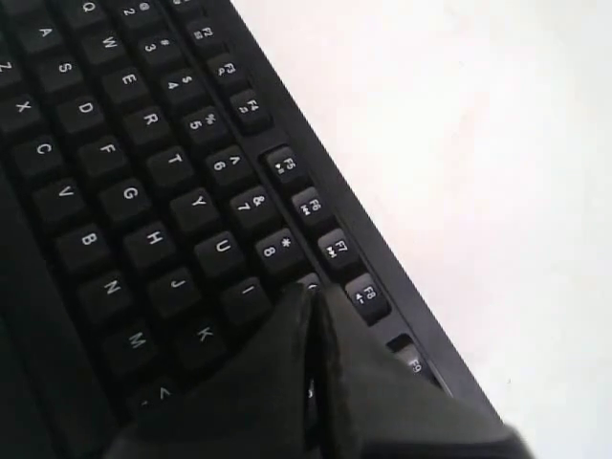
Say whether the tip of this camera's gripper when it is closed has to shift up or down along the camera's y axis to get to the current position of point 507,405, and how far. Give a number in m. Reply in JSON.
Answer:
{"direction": "down", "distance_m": 0.044}

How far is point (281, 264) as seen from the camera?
168mm

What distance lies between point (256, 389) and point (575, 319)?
0.619 ft

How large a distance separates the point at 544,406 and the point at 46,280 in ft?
0.632

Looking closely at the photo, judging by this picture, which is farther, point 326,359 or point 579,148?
point 579,148

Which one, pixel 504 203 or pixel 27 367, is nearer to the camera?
pixel 27 367

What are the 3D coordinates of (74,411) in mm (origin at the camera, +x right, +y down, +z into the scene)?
(-70, 61, 144)

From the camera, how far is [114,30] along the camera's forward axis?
0.190 m

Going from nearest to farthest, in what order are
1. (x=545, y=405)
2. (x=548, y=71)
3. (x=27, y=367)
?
(x=27, y=367)
(x=545, y=405)
(x=548, y=71)

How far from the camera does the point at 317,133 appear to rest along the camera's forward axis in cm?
21.5

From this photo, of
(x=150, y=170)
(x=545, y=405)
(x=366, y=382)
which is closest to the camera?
(x=366, y=382)

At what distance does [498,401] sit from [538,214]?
0.087 m

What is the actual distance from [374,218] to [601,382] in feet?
0.384

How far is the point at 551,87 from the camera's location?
250 millimetres

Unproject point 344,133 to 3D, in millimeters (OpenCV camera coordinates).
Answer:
(18, -35, 218)

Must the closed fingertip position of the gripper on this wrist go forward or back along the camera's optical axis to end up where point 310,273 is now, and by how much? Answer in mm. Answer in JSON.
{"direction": "forward", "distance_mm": 49}

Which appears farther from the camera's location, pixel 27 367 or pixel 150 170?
pixel 150 170

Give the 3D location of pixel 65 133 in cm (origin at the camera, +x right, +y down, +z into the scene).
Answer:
(-8.7, -2.8, 17.2)

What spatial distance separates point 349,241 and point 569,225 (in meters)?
0.118

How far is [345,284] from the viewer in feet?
0.554

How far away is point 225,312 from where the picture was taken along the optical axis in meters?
0.159

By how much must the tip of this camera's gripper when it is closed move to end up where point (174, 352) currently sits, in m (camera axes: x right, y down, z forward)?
(-0.044, 0.013, 0.033)

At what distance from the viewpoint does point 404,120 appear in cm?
22.6

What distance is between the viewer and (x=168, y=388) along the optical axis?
0.149m

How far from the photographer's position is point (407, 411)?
61 mm

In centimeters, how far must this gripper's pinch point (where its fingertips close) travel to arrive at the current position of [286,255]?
5.2

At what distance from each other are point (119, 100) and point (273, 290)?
0.092 metres
